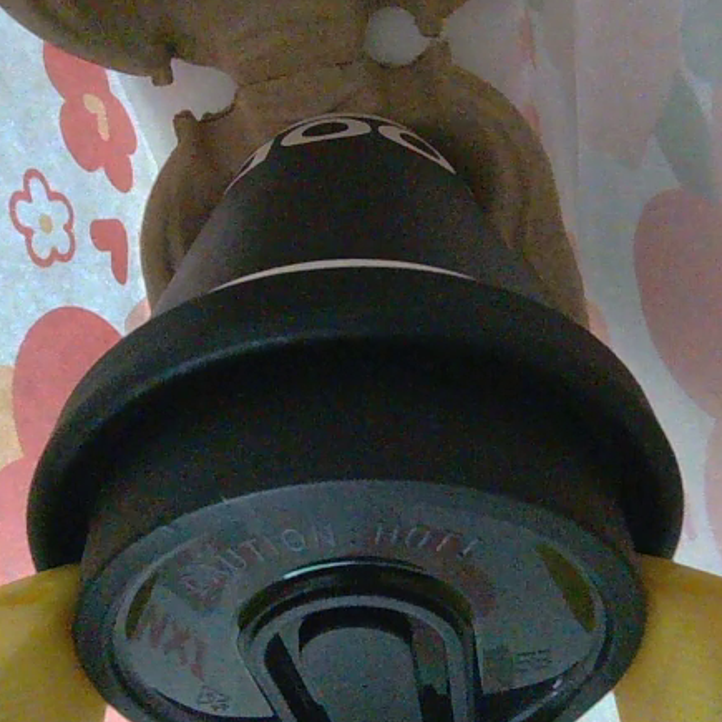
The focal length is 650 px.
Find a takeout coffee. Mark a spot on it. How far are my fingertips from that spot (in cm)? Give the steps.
Where the fingertips would meet: at (359, 591), depth ≈ 9.3 cm
Takeout coffee: at (367, 395), depth ≈ 6.7 cm
Ahead = object depth - fingertip depth = 6.7 - 9.3 = -2.6 cm
Right of the fingertips ≈ 0.1 cm
Down from the fingertips ≈ -3.0 cm
Straight-line distance = √(ahead² + right² + down²) = √((-2.6)² + 0.1² + (-3.0)²) = 4.0 cm
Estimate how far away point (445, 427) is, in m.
0.065
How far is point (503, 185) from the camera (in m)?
0.160
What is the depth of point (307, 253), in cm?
8.8
